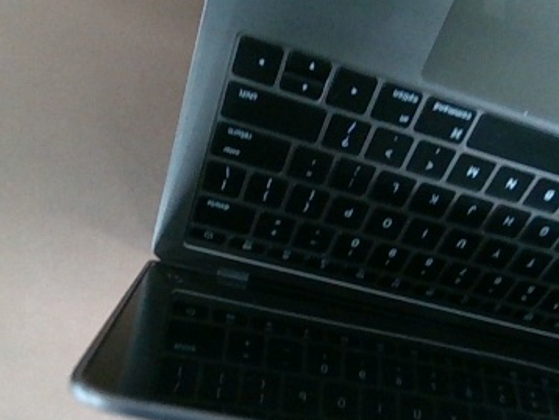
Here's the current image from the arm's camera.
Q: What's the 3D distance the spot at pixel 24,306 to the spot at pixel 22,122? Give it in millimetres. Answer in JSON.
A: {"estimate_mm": 112}
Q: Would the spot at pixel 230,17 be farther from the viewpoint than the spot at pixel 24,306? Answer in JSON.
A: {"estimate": false}
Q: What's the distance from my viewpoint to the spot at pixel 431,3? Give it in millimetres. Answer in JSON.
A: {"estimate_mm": 225}
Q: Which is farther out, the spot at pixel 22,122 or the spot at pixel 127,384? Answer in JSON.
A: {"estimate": "spot at pixel 22,122"}
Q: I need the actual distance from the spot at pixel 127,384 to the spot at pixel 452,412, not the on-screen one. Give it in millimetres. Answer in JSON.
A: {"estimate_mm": 138}
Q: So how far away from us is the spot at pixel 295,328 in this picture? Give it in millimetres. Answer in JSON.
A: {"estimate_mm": 281}
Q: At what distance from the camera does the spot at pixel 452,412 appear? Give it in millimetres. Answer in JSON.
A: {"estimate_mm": 255}
